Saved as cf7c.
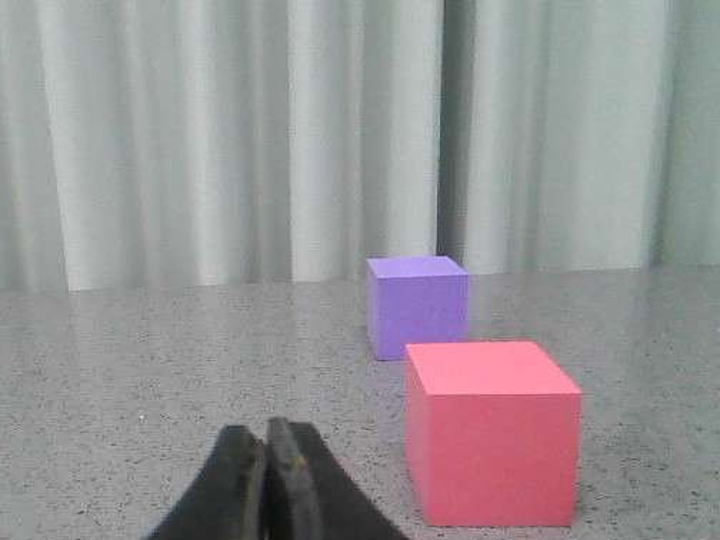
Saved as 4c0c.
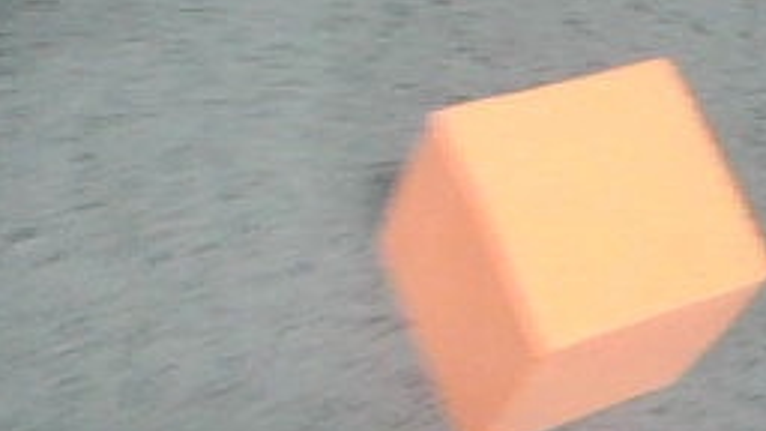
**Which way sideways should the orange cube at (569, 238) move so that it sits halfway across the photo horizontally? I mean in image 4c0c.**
Left.

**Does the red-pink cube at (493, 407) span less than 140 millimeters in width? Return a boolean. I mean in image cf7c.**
True

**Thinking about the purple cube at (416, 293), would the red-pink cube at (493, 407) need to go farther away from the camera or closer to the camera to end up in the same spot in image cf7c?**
Farther.

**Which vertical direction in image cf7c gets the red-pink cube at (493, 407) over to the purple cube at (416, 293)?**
Up.

